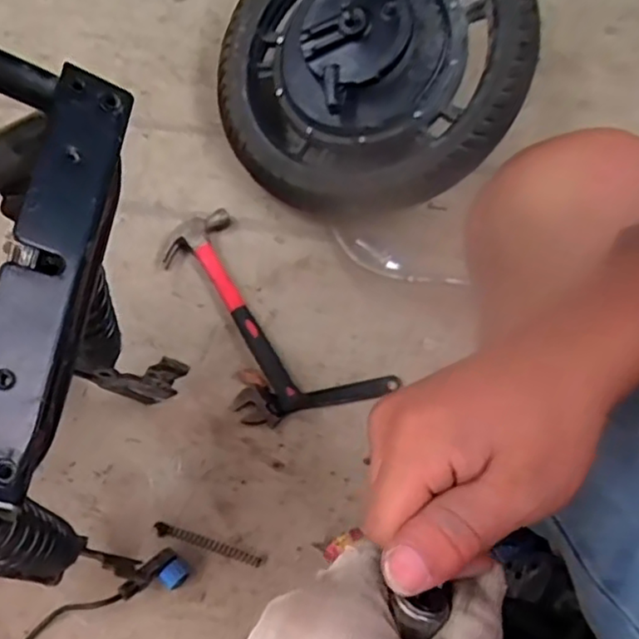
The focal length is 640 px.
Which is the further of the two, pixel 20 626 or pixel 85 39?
pixel 85 39

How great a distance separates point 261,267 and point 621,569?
0.594 m

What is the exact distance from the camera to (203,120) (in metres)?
0.998

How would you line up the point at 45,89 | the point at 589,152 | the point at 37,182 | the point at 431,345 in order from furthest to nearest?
the point at 431,345 > the point at 589,152 > the point at 45,89 > the point at 37,182

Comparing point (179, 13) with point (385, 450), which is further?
point (179, 13)

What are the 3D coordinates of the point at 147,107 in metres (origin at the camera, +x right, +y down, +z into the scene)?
(-0.277, -0.335, 1.041)

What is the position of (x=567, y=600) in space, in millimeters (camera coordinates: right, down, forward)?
(202, 232, 532)

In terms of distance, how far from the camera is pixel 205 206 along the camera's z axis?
0.919m

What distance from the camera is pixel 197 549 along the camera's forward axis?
0.684 metres

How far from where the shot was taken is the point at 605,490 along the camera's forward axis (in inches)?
15.30

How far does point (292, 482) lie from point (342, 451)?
0.073m

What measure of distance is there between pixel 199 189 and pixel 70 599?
570 millimetres

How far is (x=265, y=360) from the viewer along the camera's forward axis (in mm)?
779

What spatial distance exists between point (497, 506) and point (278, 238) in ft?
2.339

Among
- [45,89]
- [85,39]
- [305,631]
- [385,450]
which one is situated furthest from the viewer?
[85,39]

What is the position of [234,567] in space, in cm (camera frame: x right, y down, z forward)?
(-9.4, 27.5, 68.2)

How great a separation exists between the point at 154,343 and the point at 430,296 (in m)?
0.351

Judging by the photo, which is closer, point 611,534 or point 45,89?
point 45,89

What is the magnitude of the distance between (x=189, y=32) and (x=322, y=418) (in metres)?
0.684

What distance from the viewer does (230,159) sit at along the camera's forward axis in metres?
0.940

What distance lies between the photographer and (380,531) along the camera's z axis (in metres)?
0.238

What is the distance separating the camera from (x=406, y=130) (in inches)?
34.12

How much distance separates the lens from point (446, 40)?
89.1 centimetres
